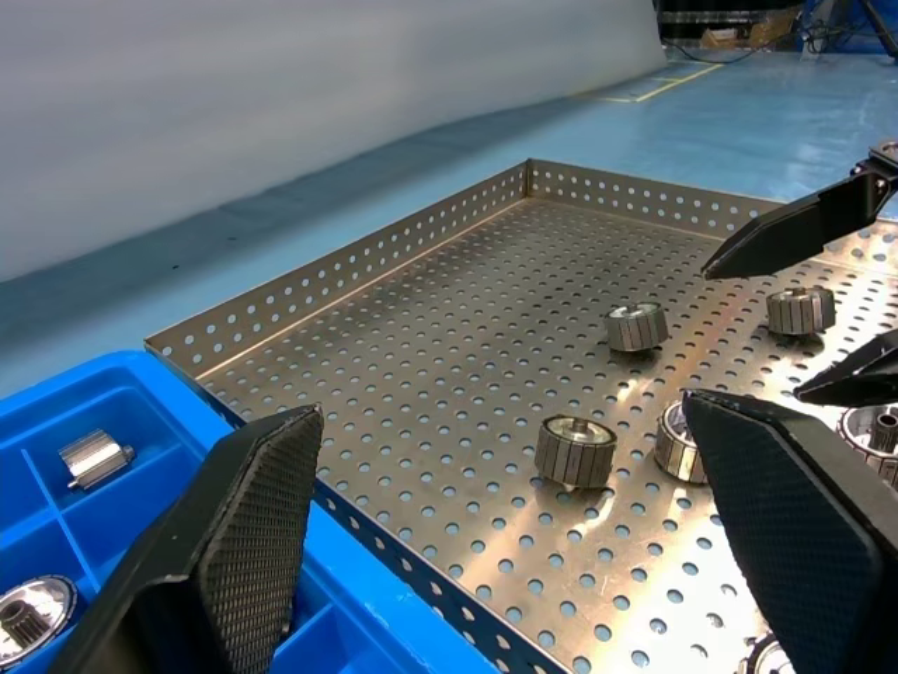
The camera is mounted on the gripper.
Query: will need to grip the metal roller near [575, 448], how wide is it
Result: 3.5 centimetres
